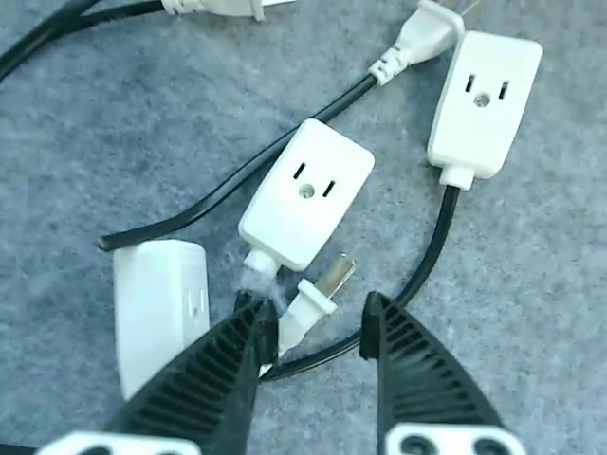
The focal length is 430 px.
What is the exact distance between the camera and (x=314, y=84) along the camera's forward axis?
0.176 meters

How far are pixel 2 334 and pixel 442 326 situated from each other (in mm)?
156

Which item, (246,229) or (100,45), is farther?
(100,45)

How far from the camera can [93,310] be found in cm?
15.0

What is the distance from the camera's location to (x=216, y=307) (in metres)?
0.155

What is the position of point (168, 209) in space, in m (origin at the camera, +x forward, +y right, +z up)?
(0.160, -0.055, 0.007)

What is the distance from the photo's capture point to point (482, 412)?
83 mm

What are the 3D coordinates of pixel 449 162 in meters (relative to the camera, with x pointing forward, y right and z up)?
(0.160, 0.050, 0.024)

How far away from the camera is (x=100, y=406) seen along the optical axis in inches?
5.70

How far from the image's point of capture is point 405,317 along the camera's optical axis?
0.112 m

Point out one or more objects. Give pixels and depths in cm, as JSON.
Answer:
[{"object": "small plug", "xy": [315, 291], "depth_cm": 14.1}, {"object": "white socket", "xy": [305, 195], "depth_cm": 14.8}]

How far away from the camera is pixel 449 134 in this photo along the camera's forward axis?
6.23 inches

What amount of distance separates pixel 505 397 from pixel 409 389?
9.3 centimetres

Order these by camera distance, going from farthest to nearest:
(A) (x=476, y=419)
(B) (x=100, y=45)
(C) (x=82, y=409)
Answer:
1. (B) (x=100, y=45)
2. (C) (x=82, y=409)
3. (A) (x=476, y=419)

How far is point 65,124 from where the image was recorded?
16.2 cm

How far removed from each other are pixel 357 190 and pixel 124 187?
0.086 metres

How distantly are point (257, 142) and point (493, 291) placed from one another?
109mm

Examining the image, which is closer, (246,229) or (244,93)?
(246,229)
